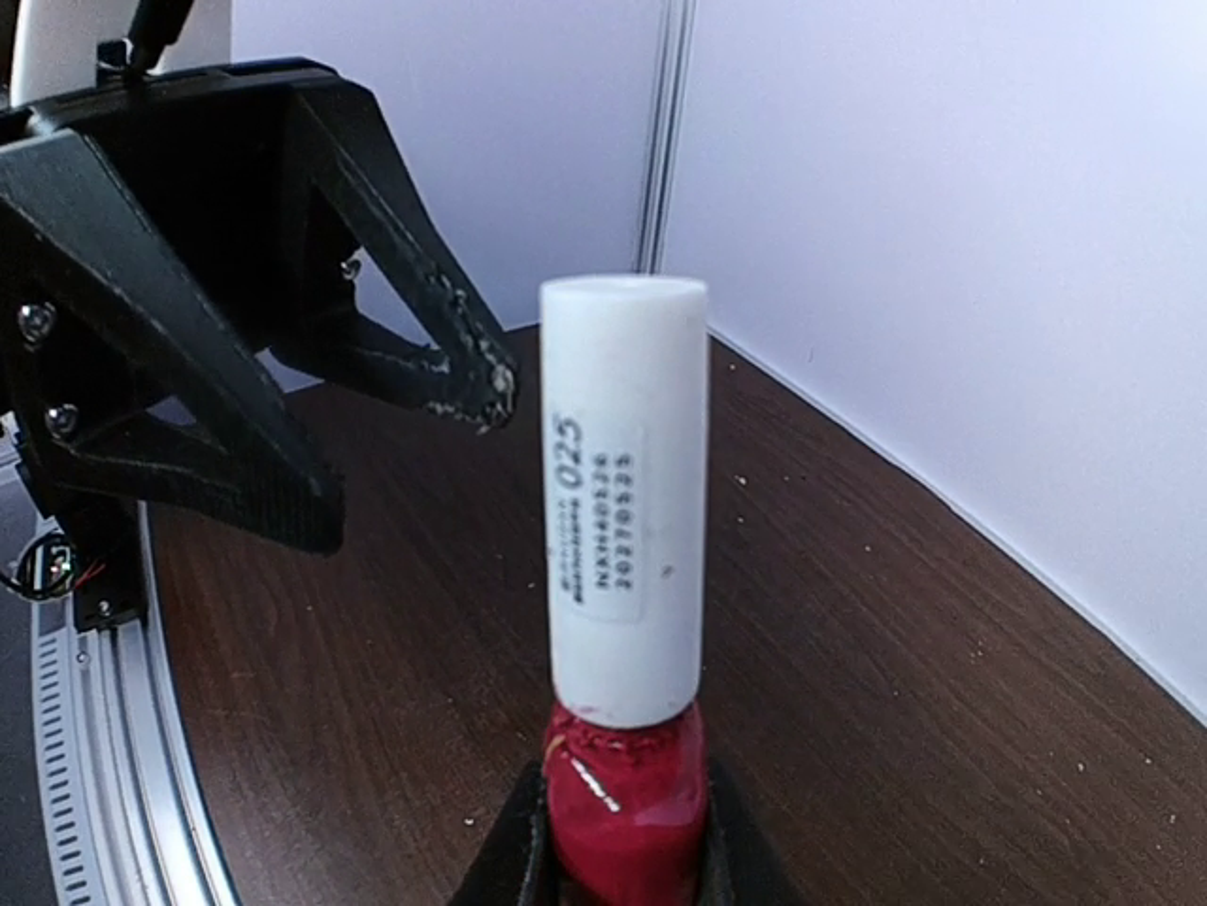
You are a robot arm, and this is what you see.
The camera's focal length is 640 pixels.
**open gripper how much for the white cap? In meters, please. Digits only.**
0.014

